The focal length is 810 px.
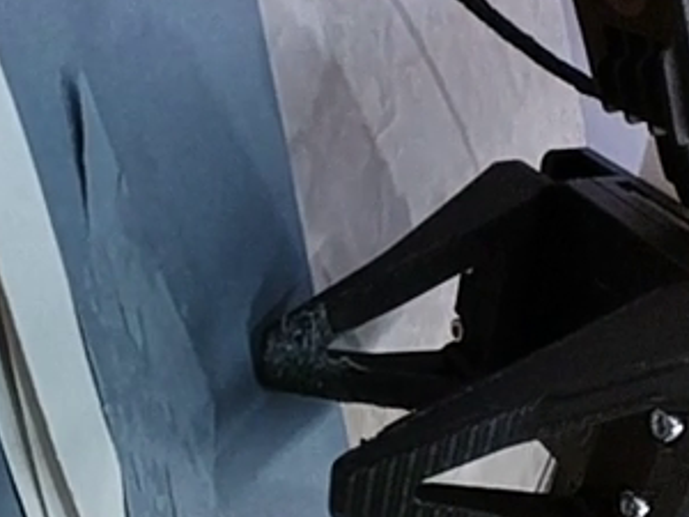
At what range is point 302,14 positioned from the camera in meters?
0.209

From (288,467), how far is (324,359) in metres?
0.031

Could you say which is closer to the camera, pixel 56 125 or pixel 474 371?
pixel 56 125

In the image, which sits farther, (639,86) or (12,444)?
(639,86)

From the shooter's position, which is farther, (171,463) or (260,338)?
(260,338)

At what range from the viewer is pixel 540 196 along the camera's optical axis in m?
0.186

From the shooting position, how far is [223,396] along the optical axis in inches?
6.54

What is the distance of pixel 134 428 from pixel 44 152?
0.170ft

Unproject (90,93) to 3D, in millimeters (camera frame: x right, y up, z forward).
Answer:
(-44, 29, 136)

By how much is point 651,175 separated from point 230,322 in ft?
0.355

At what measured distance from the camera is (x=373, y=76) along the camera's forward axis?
24.7 centimetres

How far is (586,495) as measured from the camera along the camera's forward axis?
16.4cm

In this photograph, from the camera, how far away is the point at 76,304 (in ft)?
0.424

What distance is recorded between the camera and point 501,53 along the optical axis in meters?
0.391

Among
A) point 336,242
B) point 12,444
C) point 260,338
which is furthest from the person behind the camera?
point 336,242

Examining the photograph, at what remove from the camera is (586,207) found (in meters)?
0.178

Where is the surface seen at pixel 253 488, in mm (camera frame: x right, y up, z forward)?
(-19, -51, 175)

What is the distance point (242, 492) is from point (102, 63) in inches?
3.70

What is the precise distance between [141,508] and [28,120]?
72mm

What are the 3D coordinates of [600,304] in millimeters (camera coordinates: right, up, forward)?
(58, -10, 177)

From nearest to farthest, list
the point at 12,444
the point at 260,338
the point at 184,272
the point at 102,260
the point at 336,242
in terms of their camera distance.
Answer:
1. the point at 12,444
2. the point at 102,260
3. the point at 184,272
4. the point at 260,338
5. the point at 336,242

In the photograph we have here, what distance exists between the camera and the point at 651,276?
16.2cm
